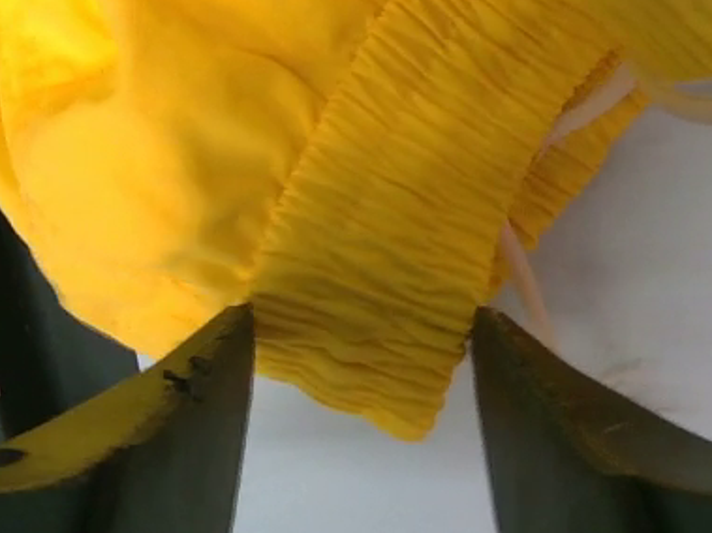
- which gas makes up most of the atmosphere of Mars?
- Carbon dioxide
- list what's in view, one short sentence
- A yellow garment with a gathered elastic band, some pale cords, two dark gripper fingers and a white surface.
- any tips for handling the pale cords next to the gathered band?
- Avoid snagging or pulling them.
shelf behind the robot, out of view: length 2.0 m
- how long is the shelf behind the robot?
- 2.0 m
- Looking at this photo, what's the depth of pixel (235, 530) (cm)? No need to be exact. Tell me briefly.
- Approximately 23 cm.
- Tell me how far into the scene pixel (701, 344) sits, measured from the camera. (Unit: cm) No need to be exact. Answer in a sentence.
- I'd estimate 20 cm.
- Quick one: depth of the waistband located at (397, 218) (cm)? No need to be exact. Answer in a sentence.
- It's about 14 cm away.
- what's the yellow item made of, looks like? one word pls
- Fabric
